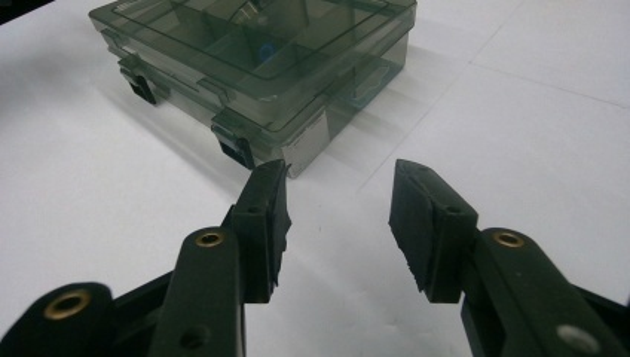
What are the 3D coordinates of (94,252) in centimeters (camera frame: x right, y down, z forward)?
(-12.6, 4.2, 18.3)

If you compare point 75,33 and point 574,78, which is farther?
point 75,33

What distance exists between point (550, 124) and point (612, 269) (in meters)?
0.087

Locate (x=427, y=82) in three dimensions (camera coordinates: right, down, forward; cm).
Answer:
(7.8, -6.6, 22.3)

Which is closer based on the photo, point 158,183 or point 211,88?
point 211,88

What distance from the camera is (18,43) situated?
0.363 meters

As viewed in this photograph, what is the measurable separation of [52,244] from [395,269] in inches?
7.79

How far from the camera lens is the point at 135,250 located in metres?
0.179

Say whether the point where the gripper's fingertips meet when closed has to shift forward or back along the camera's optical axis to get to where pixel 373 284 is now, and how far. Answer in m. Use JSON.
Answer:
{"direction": "forward", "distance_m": 0.036}

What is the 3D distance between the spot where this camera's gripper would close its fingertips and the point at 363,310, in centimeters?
6.2

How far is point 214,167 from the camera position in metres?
0.207

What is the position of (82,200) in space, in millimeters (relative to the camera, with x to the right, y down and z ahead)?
(-151, 14, 208)

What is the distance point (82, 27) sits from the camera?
1.197ft

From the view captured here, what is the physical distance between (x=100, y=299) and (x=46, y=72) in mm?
366

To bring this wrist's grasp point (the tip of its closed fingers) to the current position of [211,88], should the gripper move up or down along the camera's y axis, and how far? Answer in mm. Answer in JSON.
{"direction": "up", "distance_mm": 53}

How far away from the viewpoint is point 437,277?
0.255 ft

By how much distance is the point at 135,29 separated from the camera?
205 mm

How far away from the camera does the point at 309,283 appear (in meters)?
0.154

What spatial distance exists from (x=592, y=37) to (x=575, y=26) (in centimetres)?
1.7

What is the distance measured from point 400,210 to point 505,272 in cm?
3.7

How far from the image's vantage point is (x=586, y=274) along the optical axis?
13.8cm

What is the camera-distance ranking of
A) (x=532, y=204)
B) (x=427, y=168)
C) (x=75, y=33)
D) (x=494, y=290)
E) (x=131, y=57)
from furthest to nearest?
1. (x=75, y=33)
2. (x=131, y=57)
3. (x=532, y=204)
4. (x=427, y=168)
5. (x=494, y=290)

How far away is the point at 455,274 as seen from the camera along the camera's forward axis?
77mm

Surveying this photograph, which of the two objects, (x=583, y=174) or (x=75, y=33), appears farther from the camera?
(x=75, y=33)

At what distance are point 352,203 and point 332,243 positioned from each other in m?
0.026

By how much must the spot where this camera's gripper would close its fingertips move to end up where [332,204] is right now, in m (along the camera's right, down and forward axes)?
(0.001, 0.008, 0.065)

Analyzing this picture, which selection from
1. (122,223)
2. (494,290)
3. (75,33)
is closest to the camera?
(494,290)
